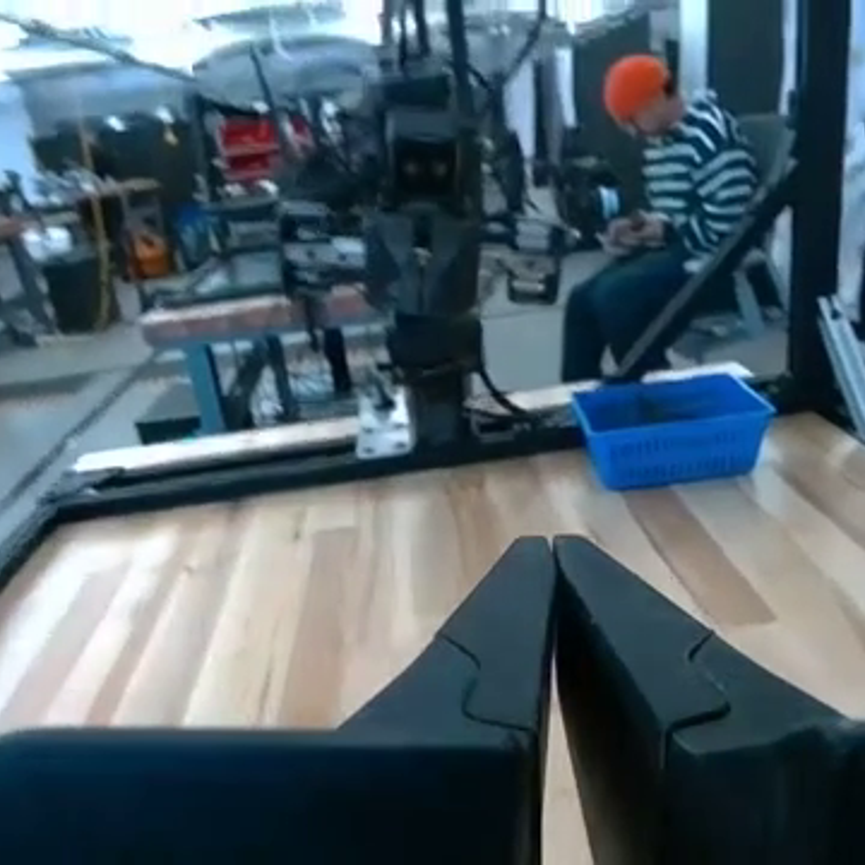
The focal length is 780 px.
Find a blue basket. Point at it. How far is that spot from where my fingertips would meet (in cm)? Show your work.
Where the fingertips would meet: at (557, 576), depth ≈ 11.0 cm
Blue basket: at (676, 431), depth ≈ 62.1 cm
Ahead = object depth − fingertip depth = 62.1 − 11.0 = 51.1 cm
Right of the fingertips ≈ 14.2 cm
Down from the fingertips ≈ -2.6 cm
Total distance = √(ahead² + right² + down²) = √(51.1² + 14.2² + (-2.6)²) = 53.1 cm
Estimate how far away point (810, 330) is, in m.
0.728
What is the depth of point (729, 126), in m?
2.187
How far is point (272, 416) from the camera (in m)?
2.710
